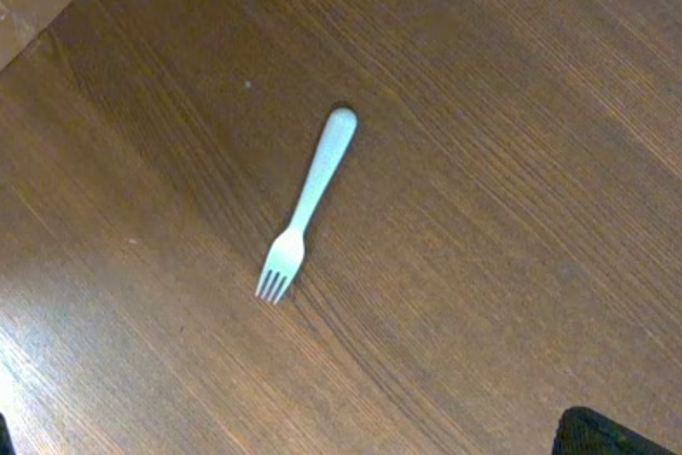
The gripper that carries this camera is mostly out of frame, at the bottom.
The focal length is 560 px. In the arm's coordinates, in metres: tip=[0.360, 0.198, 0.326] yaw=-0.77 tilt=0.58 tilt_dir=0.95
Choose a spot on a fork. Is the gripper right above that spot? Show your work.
Fork: pixel (286, 249)
Where the gripper would land: (332, 339)
Gap right in the picture: about -0.036 m
Gap up in the picture: about 0.068 m
Picture right, in the arm's axes = (cos(yaw), sin(yaw)) = (cos(-0.77), sin(-0.77)) = (0.718, -0.696)
Picture up, in the arm's axes = (-sin(yaw), cos(yaw)) = (0.696, 0.718)
Move = gap right * picture right + gap up * picture up = -0.036 * (0.718, -0.696) + 0.068 * (0.696, 0.718) = (0.021, 0.074) m
Target = tip + move = (0.360, 0.198) + (0.021, 0.074) = (0.381, 0.272) m
Distance to move = sqrt(0.021^2 + 0.074^2) = 0.077 m
Lined up (within 0.02 m)? 0.077 >= 0.02, so no
